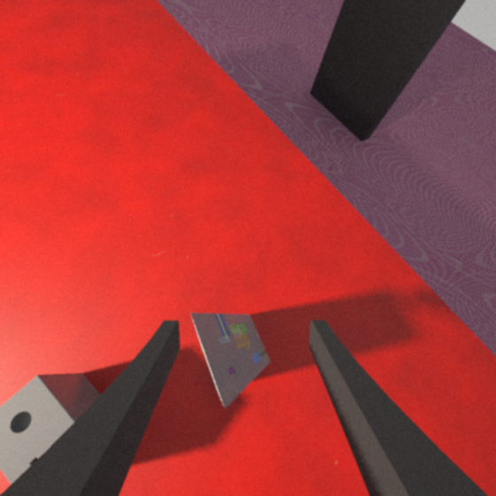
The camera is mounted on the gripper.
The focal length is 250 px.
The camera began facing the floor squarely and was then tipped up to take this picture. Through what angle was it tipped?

About 27°

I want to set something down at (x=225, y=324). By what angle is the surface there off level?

About 65°

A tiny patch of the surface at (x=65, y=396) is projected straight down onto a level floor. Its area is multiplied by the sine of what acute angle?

About 0°

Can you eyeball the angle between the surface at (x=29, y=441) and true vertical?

About 90°

